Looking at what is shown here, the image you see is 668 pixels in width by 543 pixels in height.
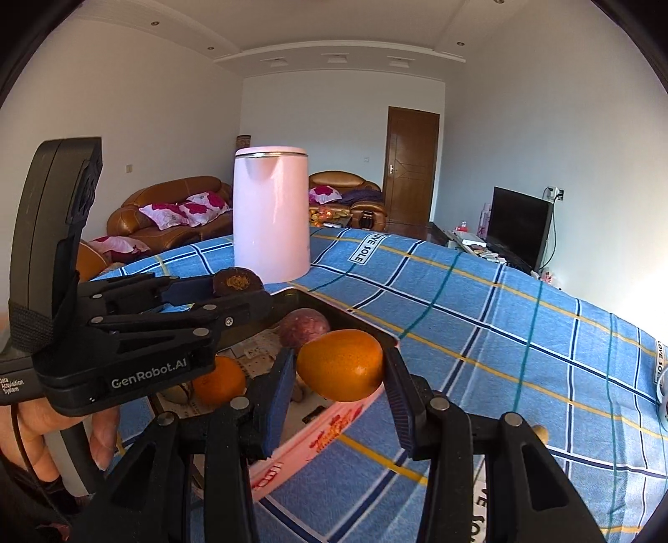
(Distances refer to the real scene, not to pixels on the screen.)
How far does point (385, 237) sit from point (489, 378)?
1.042 feet

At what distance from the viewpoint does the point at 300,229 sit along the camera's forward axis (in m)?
0.406

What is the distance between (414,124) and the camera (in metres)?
3.548

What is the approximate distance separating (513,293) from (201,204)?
111.72 inches

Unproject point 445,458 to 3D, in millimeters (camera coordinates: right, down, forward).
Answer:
(27, 43, 50)

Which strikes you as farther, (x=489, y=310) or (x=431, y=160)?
(x=431, y=160)

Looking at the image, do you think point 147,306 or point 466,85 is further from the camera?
point 466,85

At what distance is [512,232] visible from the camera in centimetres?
148.0

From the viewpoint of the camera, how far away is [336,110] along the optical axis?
3.526 m

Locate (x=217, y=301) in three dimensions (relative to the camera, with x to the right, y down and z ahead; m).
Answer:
(-0.065, 0.008, 0.130)

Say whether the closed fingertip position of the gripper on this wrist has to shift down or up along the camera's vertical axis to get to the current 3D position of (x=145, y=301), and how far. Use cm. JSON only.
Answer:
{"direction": "up", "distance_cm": 2.7}

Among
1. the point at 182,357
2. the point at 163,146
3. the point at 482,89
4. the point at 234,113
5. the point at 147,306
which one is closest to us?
the point at 182,357

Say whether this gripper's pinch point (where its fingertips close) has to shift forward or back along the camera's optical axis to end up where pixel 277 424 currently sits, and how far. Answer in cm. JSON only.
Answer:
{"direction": "back", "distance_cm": 5.2}

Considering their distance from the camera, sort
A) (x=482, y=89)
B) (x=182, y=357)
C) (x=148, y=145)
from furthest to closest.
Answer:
(x=148, y=145)
(x=482, y=89)
(x=182, y=357)

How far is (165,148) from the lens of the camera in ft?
7.696

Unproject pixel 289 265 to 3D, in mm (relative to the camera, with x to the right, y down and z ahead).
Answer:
(-77, -36, 413)

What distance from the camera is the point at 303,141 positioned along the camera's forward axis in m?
3.808

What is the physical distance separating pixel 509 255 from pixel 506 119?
1363 millimetres

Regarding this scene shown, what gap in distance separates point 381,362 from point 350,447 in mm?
108

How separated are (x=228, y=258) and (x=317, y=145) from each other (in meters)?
4.086

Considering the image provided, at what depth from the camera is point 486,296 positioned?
337mm

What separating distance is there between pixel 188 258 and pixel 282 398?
1.406 feet

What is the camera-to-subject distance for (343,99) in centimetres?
343.4

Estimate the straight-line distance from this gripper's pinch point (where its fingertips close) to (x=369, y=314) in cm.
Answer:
21.1

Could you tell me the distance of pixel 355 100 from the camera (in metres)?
3.428

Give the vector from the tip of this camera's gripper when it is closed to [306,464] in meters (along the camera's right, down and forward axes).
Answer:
(-0.023, 0.091, 0.024)

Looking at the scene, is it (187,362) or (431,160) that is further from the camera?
(431,160)
